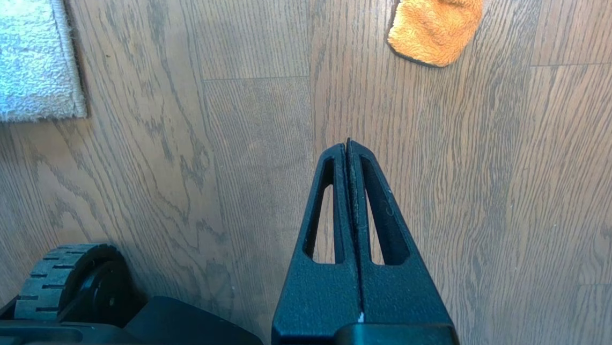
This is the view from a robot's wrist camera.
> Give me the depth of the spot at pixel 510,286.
501 mm
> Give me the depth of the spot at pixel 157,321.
429 mm
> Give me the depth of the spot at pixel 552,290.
502 mm
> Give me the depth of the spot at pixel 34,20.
378 mm
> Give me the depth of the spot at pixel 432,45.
361 mm
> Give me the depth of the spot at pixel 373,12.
369 mm
